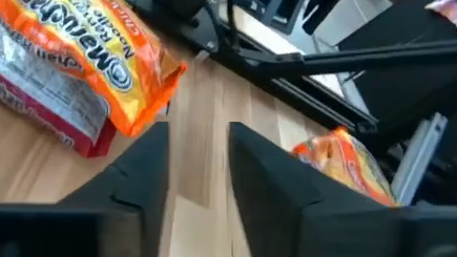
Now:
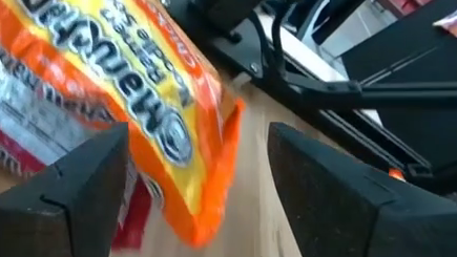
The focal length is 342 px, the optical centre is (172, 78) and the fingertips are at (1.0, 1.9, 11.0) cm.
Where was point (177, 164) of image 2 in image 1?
[120, 89]
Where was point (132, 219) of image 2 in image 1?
[103, 139]
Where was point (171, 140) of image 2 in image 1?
[115, 75]
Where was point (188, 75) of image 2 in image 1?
[131, 38]
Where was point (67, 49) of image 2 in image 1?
[48, 23]
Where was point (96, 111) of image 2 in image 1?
[68, 61]
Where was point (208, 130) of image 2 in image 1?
[147, 74]
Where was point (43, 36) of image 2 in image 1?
[33, 16]
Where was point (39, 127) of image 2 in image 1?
[35, 79]
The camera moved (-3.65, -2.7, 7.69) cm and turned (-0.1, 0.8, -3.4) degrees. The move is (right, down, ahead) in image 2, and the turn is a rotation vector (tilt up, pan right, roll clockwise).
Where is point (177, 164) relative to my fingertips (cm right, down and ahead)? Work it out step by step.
Same point in image 1: (120, 89)
Lens distortion: small
Corrected for the turn = (120, 89) rotated by (0.1, -0.8, 3.4) degrees = (115, 85)
Shift in y = 85 - 164 = -79 px
Pixels from centre = 85 - 78 = 7 px
Depth = (focal length * move down - pixels from centre * move ahead) / shift = (342 * (-2.7) - 7 * 7.69) / (-79) = (-923.4 - 53.83) / (-79) = -977.23 / (-79) = 12.4 cm
Right of the camera = (x - centre x) * depth / focal length = (177 - 172) * 12.4 / 342 = 0.2 cm
Down from the camera = (y - centre y) * depth / focal length = (164 - 78) * 12.4 / 342 = 3.1 cm
From the fingertips = (right, down, depth) - fingertips = (0.2, 3.1, 12.4) - (1.0, 1.9, 11.0) = (-0.8, 1.2, 1.4) cm
Would closing now pinch that exact spot? maybe
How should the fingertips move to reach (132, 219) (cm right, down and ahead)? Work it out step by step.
Same point in image 1: (103, 139)
Lens distortion: small
Corrected for the turn = (103, 139) rotated by (0.1, -0.8, 3.4) degrees = (95, 134)
Shift in y = 134 - 219 = -85 px
Pixels from centre = 134 - 78 = 56 px
Depth = (focal length * move down - pixels from centre * move ahead) / shift = (342 * (-2.7) - 56 * 7.69) / (-85) = (-923.4 - 430.64) / (-85) = -1354.04 / (-85) = 15.9 cm
Right of the camera = (x - centre x) * depth / focal length = (132 - 172) * 15.9 / 342 = -1.9 cm
Down from the camera = (y - centre y) * depth / focal length = (219 - 78) * 15.9 / 342 = 6.6 cm
From the fingertips = (right, down, depth) - fingertips = (-1.9, 6.6, 15.9) - (1.0, 1.9, 11.0) = (-2.9, 4.7, 4.9) cm
Would closing now pinch that exact spot? no
